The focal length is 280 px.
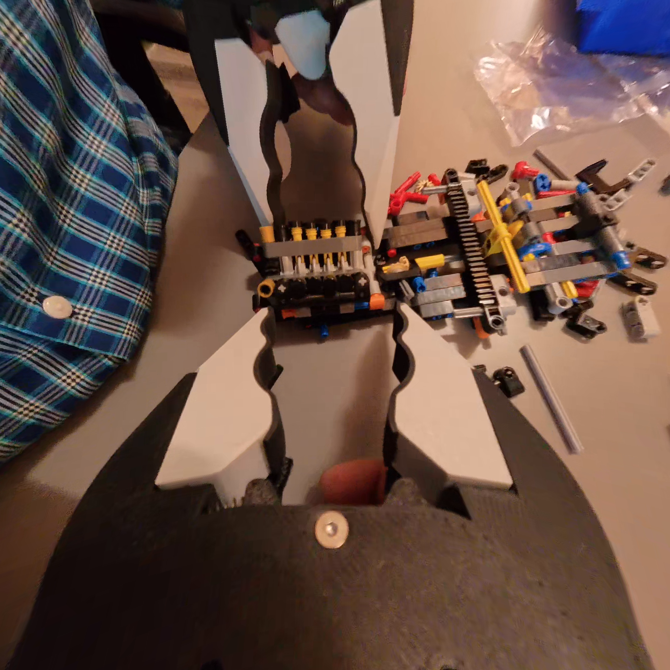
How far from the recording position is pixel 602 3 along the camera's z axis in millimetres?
207

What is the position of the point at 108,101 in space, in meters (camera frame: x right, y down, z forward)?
(-0.129, -0.133, 0.160)

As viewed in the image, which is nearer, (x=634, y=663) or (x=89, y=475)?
(x=634, y=663)

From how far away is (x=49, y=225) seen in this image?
0.131 metres

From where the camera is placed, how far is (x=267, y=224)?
0.168 m

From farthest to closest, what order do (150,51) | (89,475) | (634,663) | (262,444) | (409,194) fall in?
(150,51), (409,194), (89,475), (262,444), (634,663)

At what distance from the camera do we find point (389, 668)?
3.6 centimetres

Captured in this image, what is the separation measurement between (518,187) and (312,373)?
0.172 meters

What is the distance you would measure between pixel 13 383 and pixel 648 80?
431 mm

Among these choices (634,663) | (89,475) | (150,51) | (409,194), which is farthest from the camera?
(150,51)

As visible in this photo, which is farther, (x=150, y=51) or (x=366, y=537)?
(x=150, y=51)

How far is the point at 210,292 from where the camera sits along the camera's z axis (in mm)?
185

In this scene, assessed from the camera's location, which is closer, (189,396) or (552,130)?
(189,396)

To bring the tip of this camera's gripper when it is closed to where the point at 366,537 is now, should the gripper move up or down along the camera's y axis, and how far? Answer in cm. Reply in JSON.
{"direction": "down", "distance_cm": 5.0}

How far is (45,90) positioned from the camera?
0.126 meters

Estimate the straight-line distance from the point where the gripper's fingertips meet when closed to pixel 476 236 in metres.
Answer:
0.093

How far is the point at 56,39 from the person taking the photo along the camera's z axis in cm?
13.2

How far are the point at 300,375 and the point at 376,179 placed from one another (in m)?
0.113

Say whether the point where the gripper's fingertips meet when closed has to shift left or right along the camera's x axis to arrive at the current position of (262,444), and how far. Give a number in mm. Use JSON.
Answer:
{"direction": "left", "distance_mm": 18}

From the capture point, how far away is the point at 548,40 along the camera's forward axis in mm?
229

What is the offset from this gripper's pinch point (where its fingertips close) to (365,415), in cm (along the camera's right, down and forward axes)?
(1.6, 5.8, 0.0)

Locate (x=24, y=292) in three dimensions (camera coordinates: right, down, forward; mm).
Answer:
(-135, -19, 123)

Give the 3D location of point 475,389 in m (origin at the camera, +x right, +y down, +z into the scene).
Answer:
(0.042, 0.016, 0.084)

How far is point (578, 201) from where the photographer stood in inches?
6.37

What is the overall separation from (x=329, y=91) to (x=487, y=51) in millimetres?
164

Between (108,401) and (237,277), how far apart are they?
0.343 feet

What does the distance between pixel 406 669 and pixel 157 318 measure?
198 mm
